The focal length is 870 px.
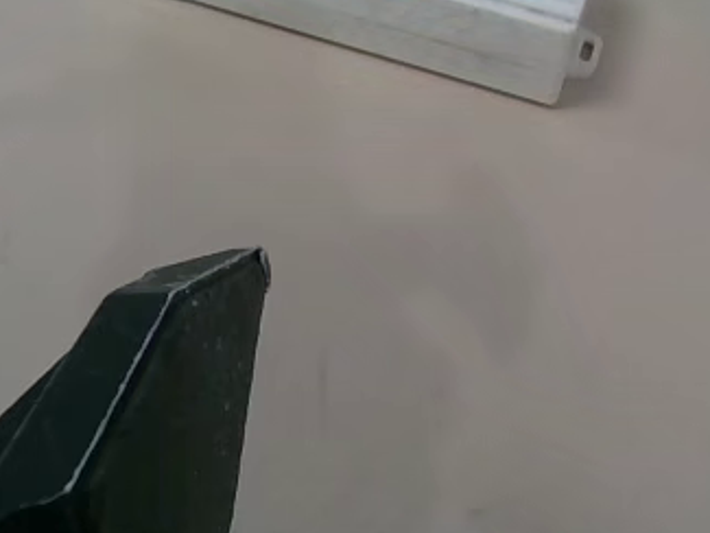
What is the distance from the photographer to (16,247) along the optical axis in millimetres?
225

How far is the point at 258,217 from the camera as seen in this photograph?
23.4 centimetres

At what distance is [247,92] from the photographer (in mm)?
260

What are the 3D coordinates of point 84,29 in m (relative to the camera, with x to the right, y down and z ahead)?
(-0.082, -0.073, 0.271)

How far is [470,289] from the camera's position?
22.4 centimetres

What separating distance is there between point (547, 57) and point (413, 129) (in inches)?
1.79

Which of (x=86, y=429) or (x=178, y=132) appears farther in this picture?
(x=178, y=132)

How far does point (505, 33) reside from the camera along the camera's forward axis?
0.812 ft

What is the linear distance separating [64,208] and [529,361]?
0.126m

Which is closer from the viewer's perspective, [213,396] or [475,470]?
[213,396]

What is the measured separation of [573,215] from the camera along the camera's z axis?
0.239 meters

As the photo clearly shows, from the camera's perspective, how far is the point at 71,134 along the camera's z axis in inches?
9.74

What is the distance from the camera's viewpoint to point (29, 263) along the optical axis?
0.730 ft

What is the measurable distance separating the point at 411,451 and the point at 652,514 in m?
0.055

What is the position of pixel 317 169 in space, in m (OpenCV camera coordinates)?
(-0.010, -0.028, 0.245)

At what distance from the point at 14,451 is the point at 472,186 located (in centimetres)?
19.0

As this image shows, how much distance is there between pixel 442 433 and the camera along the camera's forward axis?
0.662 ft

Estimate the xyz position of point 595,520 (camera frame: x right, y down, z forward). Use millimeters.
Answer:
(53, 56, 190)

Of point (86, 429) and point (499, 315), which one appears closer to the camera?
point (86, 429)

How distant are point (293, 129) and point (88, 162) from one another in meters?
0.056

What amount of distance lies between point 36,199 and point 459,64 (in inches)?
4.95
